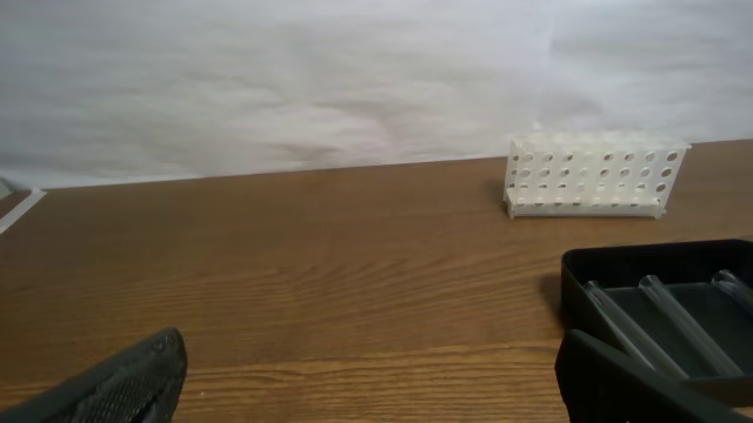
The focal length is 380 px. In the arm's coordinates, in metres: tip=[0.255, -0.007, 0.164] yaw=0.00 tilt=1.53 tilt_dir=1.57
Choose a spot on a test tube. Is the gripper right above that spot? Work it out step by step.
Test tube: pixel (652, 287)
Spot straight below the gripper: below the image
Gap right in the image ≈ 0.235 m
Gap up in the image ≈ 0.212 m
Image right, in the arm's axes = (cos(yaw), sin(yaw)) = (cos(0.00), sin(0.00)) = (1.000, 0.000)
Image up, in the arm's axes = (-sin(yaw), cos(yaw)) = (0.000, 1.000)
Move = gap right × image right + gap up × image up = 0.235 × (1.000, 0.000) + 0.212 × (0.000, 1.000) = (0.235, 0.212) m
New position = tip + move = (0.255, -0.007) + (0.235, 0.212) = (0.490, 0.205) m
Length of the move = √(0.235² + 0.212²) = 0.316 m
Lined up (within 0.02 m)? 0.316 ≥ 0.02, so no
